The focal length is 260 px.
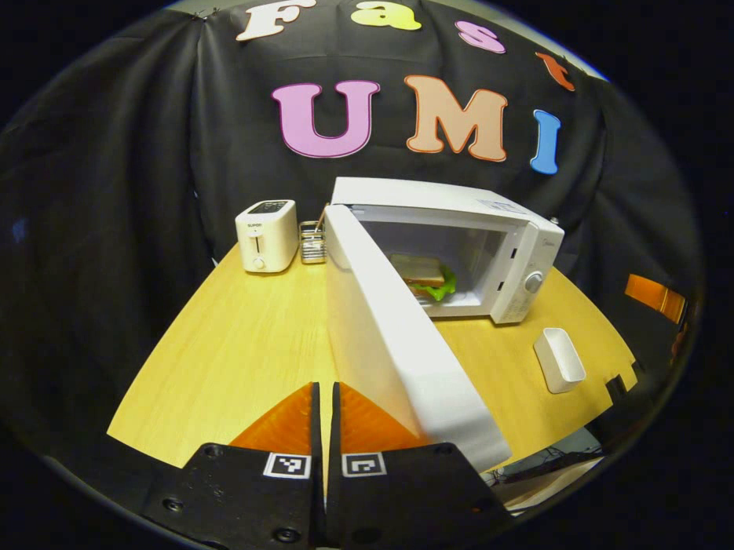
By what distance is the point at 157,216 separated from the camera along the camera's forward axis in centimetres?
50.5

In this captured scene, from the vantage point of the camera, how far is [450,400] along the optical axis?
97 millimetres

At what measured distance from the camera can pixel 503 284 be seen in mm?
414

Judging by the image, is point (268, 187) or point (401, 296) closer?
point (401, 296)

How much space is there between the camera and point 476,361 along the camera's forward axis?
380 mm

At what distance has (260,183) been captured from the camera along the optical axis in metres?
0.71

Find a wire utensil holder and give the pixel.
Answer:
[312,242]

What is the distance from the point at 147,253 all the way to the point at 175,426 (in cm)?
52.8

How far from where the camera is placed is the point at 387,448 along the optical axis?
3.01 inches

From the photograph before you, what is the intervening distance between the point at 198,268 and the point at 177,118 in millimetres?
608

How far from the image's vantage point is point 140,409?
0.20 metres

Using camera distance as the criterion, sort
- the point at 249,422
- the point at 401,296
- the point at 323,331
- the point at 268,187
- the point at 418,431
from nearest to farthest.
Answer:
the point at 418,431
the point at 401,296
the point at 249,422
the point at 323,331
the point at 268,187

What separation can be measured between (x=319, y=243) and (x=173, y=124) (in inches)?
25.92

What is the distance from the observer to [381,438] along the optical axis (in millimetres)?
84

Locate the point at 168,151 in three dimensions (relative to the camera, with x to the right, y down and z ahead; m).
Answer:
(-0.567, -0.435, 0.481)

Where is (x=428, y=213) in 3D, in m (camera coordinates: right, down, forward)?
(0.088, -0.098, 0.337)

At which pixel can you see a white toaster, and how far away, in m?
[266, 234], 0.538 m

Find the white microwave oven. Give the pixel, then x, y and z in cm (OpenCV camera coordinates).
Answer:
[514,242], at (25.4, -6.2, 37.2)

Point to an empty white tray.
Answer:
(560,359)

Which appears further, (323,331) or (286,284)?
(286,284)

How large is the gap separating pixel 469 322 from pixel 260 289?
0.46 metres
